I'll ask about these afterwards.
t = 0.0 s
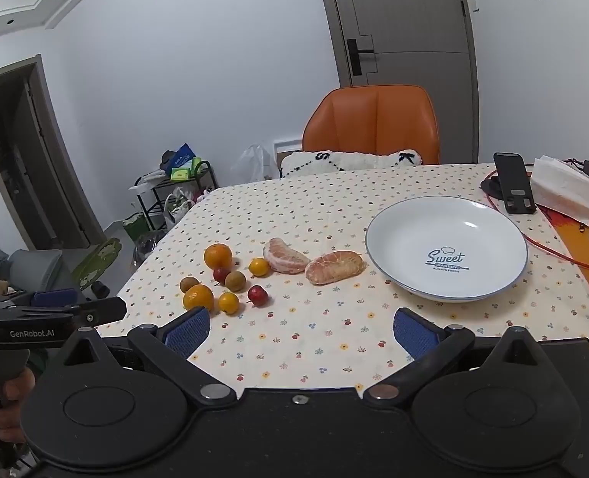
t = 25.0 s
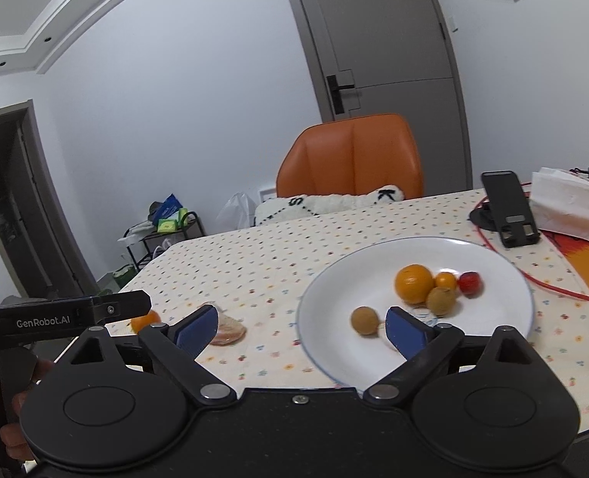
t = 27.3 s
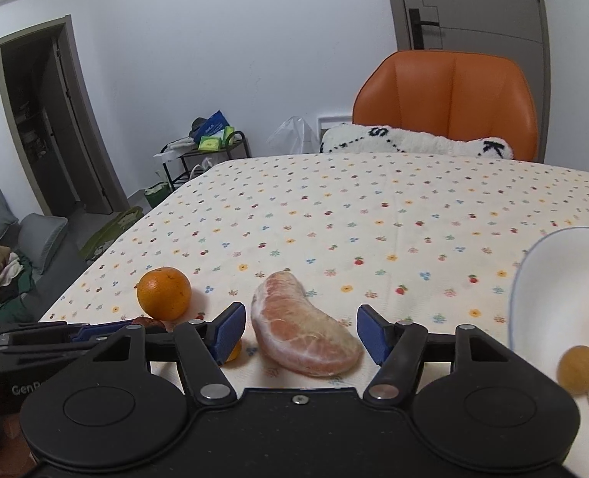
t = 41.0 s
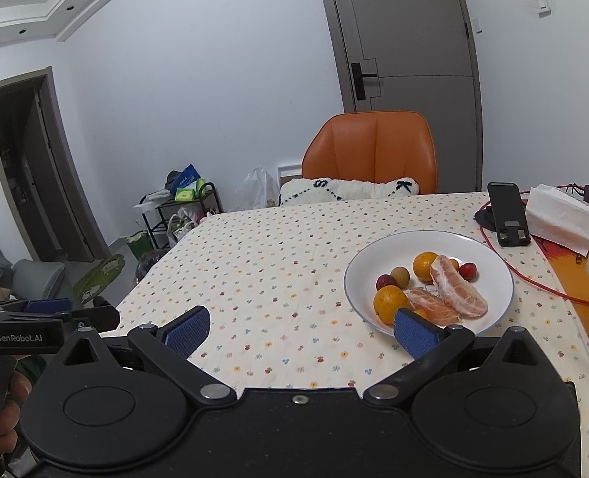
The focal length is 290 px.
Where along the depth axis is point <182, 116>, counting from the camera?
Roughly 183cm from the viewpoint.
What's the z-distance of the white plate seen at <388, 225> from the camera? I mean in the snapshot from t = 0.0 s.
About 37cm from the camera.
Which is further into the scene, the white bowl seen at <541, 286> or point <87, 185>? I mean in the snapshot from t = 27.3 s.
It would be point <87, 185>.
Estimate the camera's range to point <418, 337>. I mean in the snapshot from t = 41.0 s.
It's roughly 10cm from the lens.
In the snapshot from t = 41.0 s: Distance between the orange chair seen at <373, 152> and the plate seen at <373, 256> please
I'd say 62cm.
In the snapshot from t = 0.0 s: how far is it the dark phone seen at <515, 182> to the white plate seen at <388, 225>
26cm
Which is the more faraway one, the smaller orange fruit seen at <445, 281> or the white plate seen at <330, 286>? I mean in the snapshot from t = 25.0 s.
The white plate, it's more distant.
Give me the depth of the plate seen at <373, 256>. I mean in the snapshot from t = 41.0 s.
Somewhere near 37cm.
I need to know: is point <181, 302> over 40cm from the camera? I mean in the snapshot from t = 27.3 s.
No
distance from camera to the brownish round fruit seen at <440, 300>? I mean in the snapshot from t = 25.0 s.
I'd say 22cm.
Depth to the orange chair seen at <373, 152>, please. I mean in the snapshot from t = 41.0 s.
I'd say 89cm.
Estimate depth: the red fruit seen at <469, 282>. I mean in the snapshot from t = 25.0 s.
It's 23cm away.
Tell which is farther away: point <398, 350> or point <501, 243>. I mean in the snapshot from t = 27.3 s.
Probably point <501, 243>.
